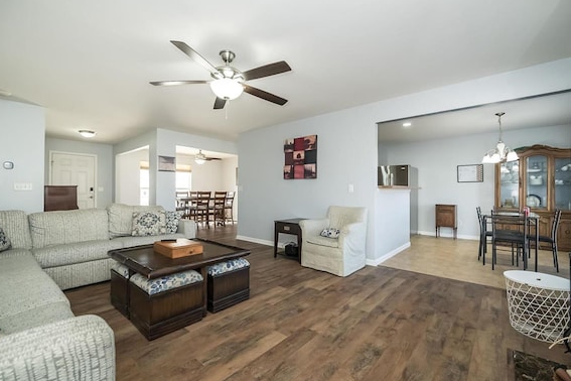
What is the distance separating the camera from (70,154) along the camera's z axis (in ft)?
22.6

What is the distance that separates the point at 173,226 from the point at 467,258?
4.66 meters

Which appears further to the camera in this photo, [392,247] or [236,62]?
[392,247]

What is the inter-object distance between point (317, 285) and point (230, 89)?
2.30 meters

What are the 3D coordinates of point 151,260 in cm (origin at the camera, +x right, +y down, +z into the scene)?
(-113, 59, 221)

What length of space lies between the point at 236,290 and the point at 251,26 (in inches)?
91.6

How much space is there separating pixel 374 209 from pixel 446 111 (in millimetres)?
1571

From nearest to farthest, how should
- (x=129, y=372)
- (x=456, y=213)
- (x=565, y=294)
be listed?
(x=129, y=372), (x=565, y=294), (x=456, y=213)

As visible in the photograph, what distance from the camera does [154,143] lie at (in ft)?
17.9

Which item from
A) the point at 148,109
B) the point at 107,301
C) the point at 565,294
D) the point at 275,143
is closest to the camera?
the point at 565,294

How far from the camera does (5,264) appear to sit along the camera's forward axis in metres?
2.20

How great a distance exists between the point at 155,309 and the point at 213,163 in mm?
8590

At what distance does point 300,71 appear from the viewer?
2816 millimetres

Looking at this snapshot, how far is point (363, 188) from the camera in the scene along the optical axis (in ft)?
13.1

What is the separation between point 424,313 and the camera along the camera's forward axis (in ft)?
7.81

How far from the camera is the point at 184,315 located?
2.13 metres

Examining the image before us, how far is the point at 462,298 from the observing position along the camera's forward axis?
2.71m

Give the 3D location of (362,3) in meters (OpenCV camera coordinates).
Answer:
(0.53, -1.30, 1.80)

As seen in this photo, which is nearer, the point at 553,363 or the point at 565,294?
the point at 553,363

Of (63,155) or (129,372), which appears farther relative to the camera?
(63,155)

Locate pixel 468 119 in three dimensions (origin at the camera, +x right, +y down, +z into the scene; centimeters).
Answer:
(325, -126, 467)

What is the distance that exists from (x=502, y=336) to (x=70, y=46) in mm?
4341

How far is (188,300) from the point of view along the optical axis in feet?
7.09
